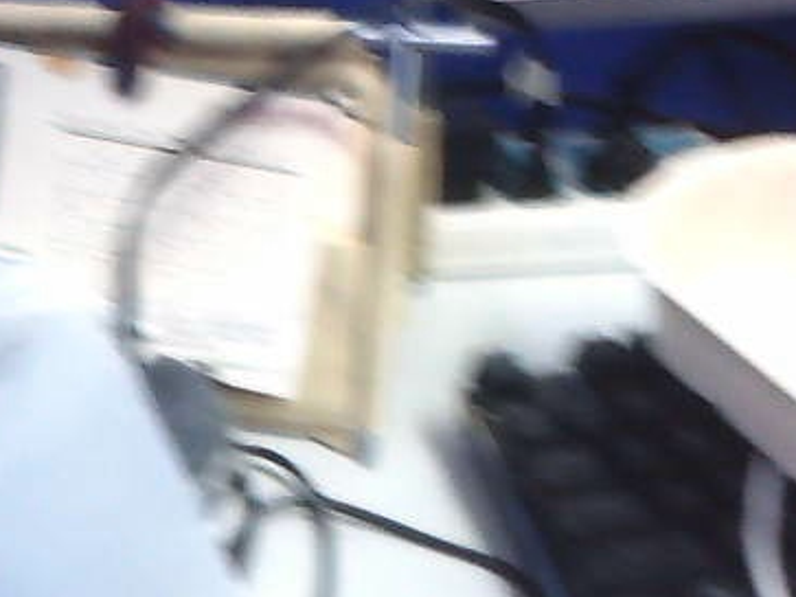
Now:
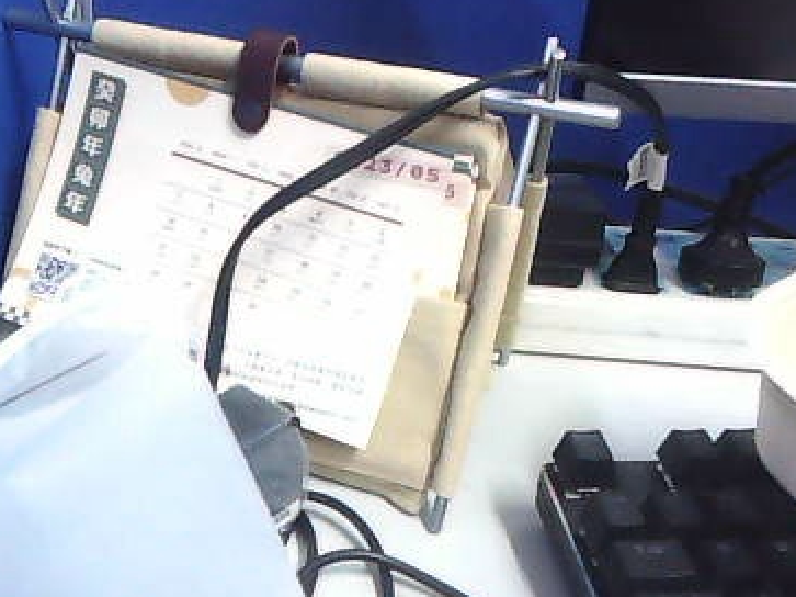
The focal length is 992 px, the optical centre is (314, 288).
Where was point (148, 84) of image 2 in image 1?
[26, 63]
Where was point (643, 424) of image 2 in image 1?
[556, 334]
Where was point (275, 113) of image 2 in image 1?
[158, 78]
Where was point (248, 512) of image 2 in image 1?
[174, 485]
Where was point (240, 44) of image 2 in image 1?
[115, 14]
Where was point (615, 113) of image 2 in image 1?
[488, 38]
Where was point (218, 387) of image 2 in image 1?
[140, 359]
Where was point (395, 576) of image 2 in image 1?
[335, 516]
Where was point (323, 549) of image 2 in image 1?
[261, 499]
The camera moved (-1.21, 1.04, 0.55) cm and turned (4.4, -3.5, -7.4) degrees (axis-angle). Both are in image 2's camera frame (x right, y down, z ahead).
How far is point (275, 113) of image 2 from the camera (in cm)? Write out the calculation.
Match in image 1: (158, 78)
Lens distortion: small
With the camera's turn undone = (158, 78) rotated by (-4.4, 3.5, 7.4) degrees = (244, 143)
Disparity in x = 244 − 275 = -31 px
Pixels from centre = 244 − 314 = -70 px
Depth = (focal length × move right − pixels from centre × move ahead) / disparity = (992 × (-1.21) − (-70) × 0.55) / (-31) = (-1200.32 − (-38.5)) / (-31) = -1161.82 / (-31) = 37.5 cm
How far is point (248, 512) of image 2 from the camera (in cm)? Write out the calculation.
Match in image 1: (174, 485)
Lens distortion: small
With the camera's turn undone = (174, 485) rotated by (-4.4, 3.5, 7.4) degrees = (204, 547)
Disparity in x = 204 − 248 = -44 px
Pixels from centre = 204 − 314 = -110 px
Depth = (focal length × move right − pixels from centre × move ahead) / disparity = (992 × (-1.21) − (-110) × 0.55) / (-44) = (-1200.32 − (-60.5)) / (-44) = -1139.82 / (-44) = 25.9 cm
